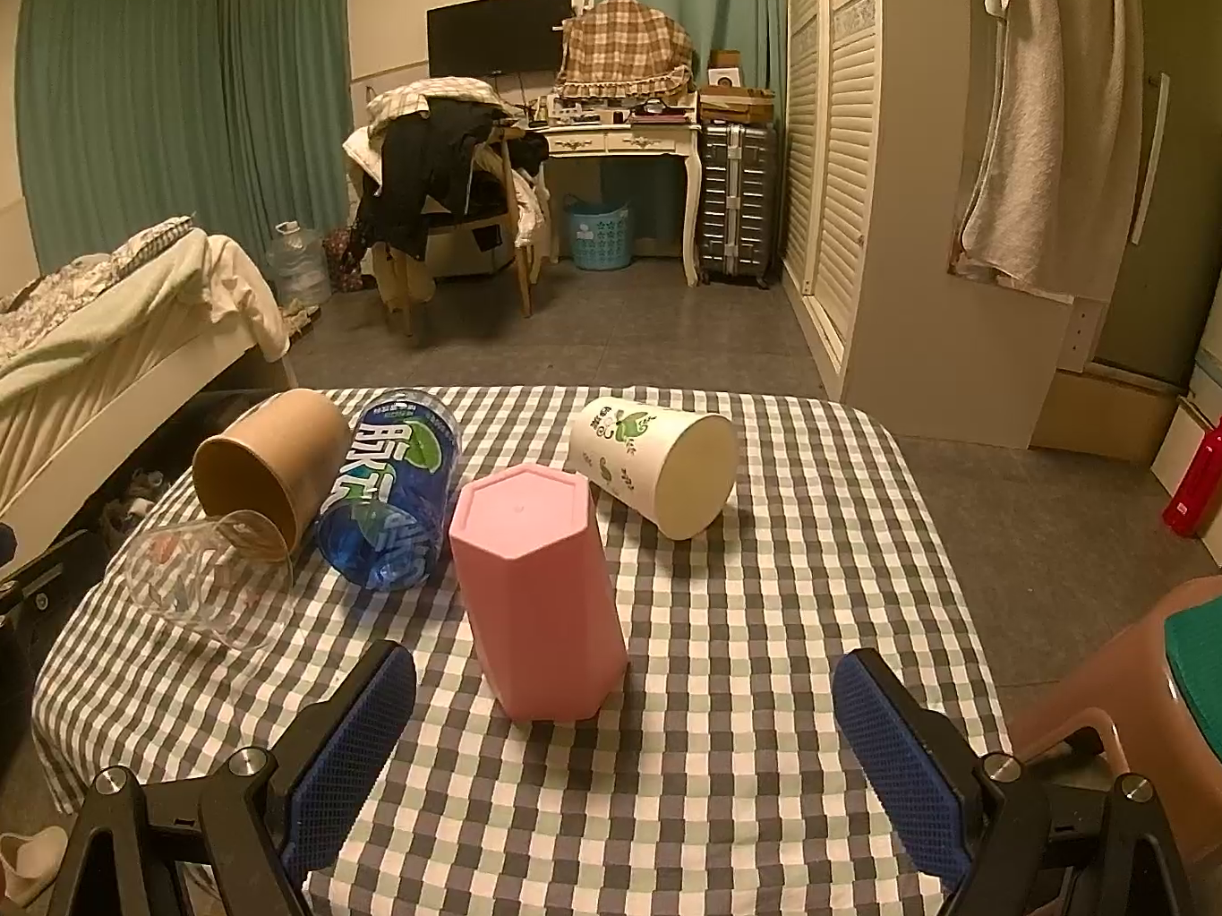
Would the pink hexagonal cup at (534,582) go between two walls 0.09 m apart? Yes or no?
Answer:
yes
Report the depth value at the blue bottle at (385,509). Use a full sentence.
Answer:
Measured from the camera, the blue bottle at (385,509) is 0.247 m away.
